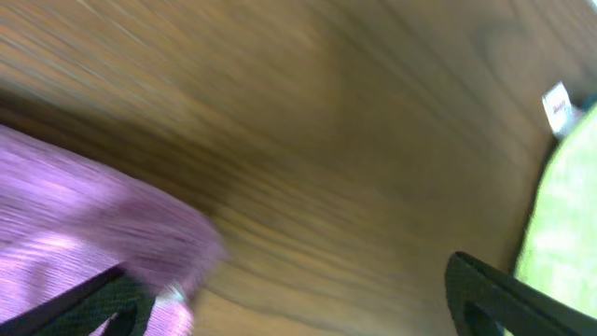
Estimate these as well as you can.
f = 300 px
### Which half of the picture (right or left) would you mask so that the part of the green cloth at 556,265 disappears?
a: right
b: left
a: right

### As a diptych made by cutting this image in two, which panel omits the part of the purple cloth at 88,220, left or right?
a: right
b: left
a: right

